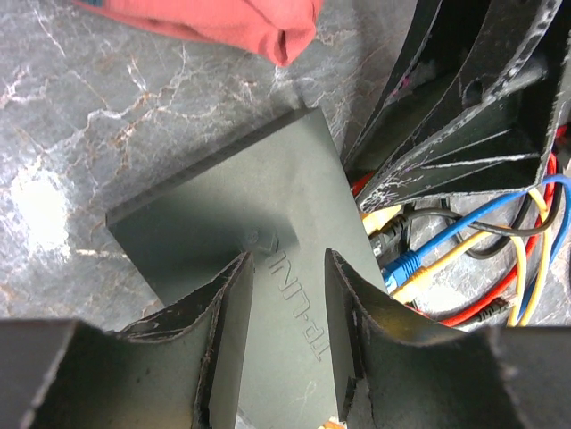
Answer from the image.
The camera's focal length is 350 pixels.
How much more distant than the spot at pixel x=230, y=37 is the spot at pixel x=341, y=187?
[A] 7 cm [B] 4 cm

[B]

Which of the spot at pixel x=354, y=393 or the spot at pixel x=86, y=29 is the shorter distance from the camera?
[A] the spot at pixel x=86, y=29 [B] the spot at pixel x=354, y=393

[B]

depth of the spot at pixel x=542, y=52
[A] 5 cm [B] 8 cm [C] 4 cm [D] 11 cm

[D]

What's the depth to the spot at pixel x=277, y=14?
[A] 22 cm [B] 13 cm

[B]

